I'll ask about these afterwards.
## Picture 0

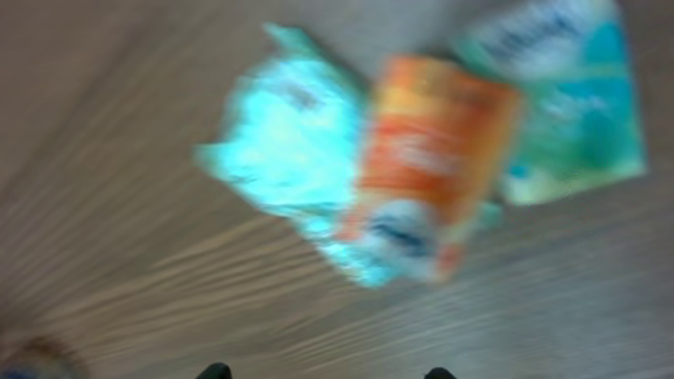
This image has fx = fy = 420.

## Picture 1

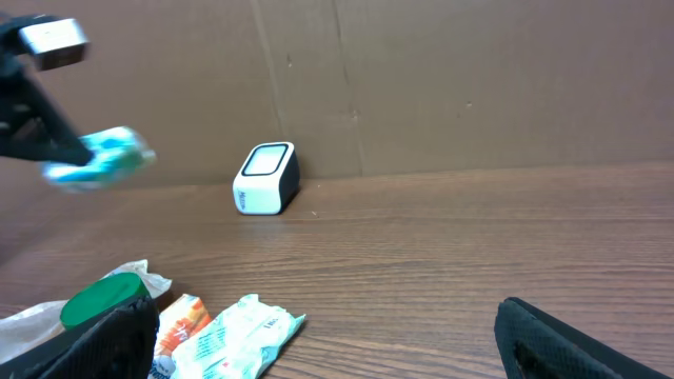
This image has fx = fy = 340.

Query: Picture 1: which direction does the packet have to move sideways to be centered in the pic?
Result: Right.
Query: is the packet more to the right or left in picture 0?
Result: Right.
